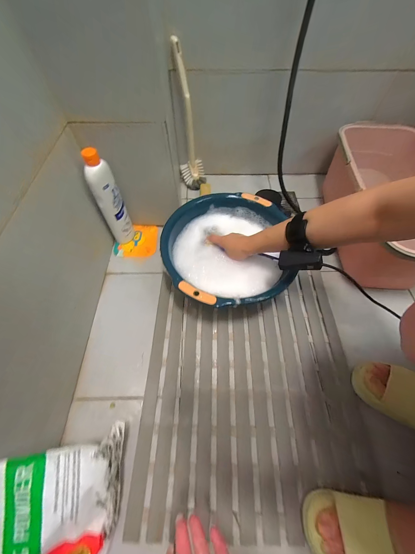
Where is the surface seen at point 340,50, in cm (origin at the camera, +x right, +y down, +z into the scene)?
(33.1, -56.6, 54.6)

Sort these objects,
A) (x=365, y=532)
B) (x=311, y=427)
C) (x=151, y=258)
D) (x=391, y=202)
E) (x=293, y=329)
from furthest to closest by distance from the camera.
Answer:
(x=151, y=258)
(x=293, y=329)
(x=311, y=427)
(x=365, y=532)
(x=391, y=202)

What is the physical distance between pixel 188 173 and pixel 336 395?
768 millimetres

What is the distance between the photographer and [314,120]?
72.8cm

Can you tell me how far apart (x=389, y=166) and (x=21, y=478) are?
3.725 ft

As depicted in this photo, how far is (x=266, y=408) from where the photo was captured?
44.4cm

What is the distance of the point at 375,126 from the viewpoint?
670 mm

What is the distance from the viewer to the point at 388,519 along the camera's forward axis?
1.065 feet

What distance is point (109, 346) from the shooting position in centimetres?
50.4

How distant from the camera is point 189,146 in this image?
0.740 metres

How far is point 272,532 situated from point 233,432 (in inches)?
5.53

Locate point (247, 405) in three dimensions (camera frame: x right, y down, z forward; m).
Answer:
(0.081, 0.262, 0.447)

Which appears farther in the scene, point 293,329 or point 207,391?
point 293,329

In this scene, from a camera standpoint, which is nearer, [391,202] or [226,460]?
[391,202]

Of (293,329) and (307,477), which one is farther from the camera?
(293,329)

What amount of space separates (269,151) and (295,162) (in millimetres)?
113

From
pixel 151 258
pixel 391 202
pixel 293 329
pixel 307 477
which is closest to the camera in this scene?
pixel 391 202

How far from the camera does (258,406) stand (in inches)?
17.53

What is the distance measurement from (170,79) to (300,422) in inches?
33.93

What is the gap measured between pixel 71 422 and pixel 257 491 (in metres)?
0.364

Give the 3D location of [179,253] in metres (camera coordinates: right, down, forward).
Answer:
(-0.070, -0.059, 0.543)

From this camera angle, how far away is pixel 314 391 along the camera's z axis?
0.463 metres

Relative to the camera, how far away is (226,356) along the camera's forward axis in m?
0.492
